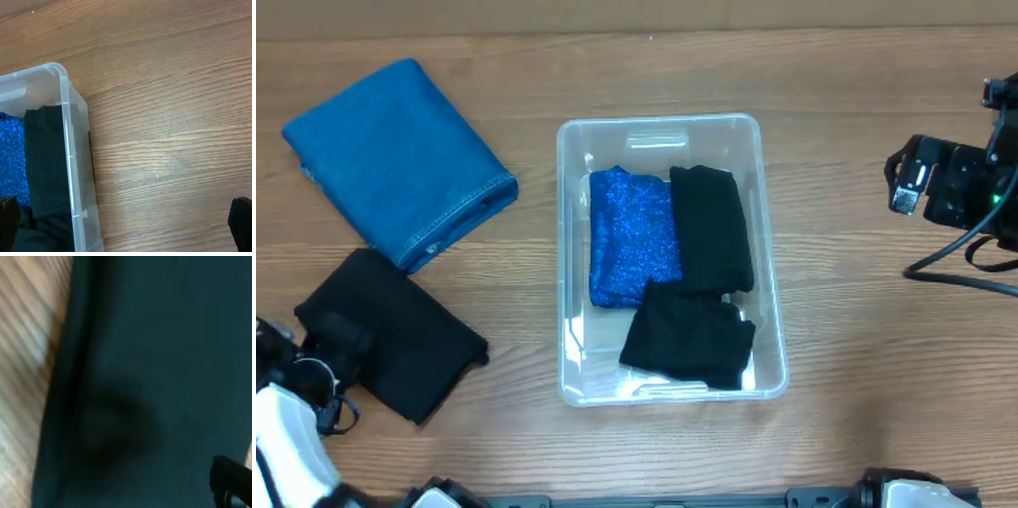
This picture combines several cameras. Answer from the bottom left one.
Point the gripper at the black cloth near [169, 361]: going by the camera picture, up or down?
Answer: Up
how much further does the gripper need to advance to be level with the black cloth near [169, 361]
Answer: 5.4 centimeters
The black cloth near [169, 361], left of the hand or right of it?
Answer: Right
